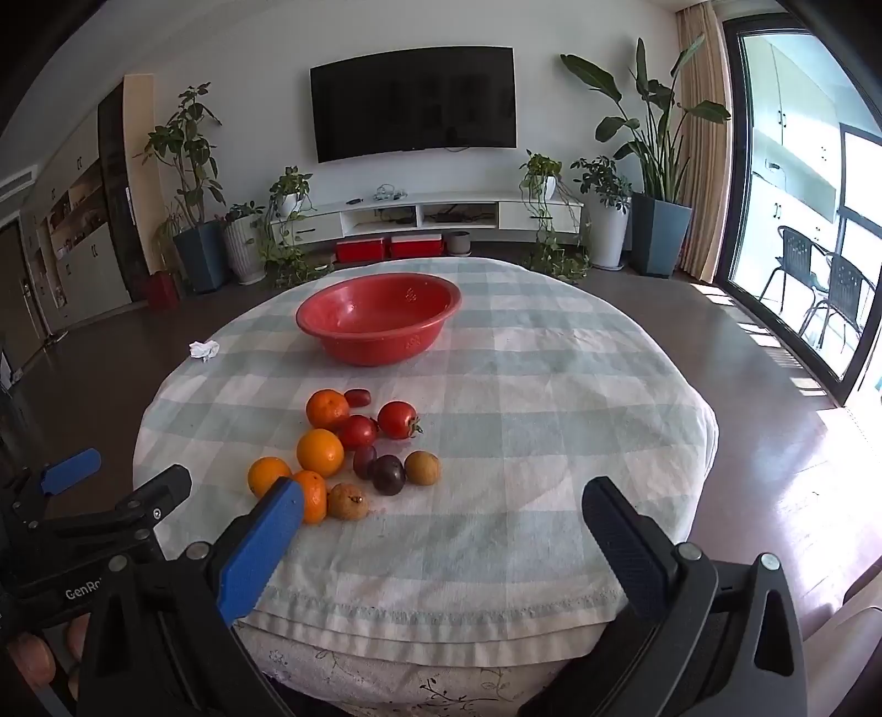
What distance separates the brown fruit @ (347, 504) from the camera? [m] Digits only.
0.215
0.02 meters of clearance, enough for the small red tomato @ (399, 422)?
no
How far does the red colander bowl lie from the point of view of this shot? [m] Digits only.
0.460
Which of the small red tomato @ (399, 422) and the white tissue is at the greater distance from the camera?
white tissue
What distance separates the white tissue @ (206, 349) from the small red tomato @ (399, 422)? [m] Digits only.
0.345
